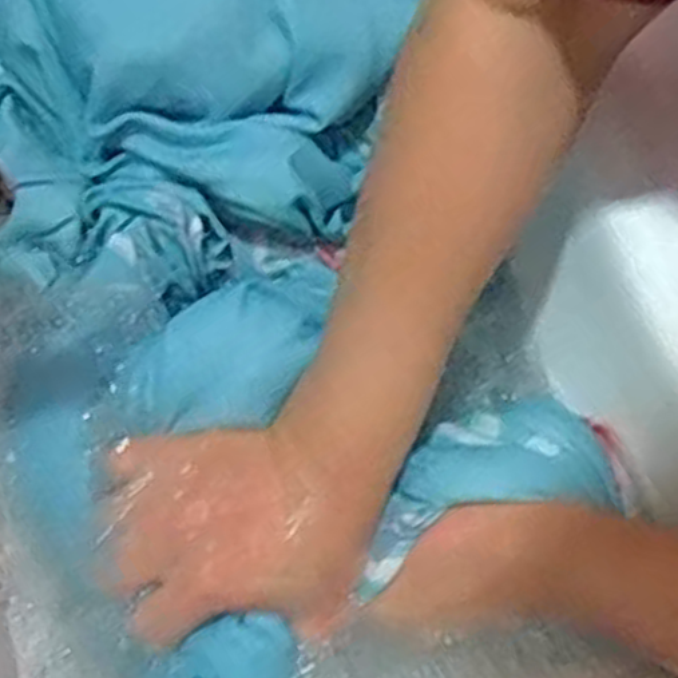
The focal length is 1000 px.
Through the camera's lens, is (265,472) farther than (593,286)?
No

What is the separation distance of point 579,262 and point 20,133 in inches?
11.10

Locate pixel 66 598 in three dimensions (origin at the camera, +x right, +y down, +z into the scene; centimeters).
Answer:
(-11.8, 11.2, 42.4)

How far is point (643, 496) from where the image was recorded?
451mm

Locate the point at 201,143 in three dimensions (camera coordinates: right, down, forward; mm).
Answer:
(-67, -95, 488)

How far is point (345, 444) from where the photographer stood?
42.3 cm

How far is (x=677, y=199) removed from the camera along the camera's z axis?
1.484ft

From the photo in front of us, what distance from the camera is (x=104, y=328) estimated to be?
1.586 ft

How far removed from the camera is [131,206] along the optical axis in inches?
19.35

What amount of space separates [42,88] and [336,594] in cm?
28.2

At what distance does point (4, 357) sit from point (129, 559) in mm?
116

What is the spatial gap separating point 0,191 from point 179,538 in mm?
167

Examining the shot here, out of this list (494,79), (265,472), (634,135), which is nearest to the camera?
(494,79)

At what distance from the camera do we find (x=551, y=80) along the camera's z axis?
376 millimetres

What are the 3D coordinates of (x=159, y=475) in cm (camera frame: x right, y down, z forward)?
(-7.8, 6.0, 43.3)

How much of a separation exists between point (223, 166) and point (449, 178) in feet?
0.438

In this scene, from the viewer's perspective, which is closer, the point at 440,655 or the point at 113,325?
the point at 440,655

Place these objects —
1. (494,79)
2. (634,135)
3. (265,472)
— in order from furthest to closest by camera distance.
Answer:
(634,135)
(265,472)
(494,79)

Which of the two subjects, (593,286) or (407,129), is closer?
(407,129)

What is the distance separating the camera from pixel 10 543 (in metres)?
0.417

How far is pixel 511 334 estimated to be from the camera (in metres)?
0.523

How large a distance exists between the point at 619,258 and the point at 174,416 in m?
0.214

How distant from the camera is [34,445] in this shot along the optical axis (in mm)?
445
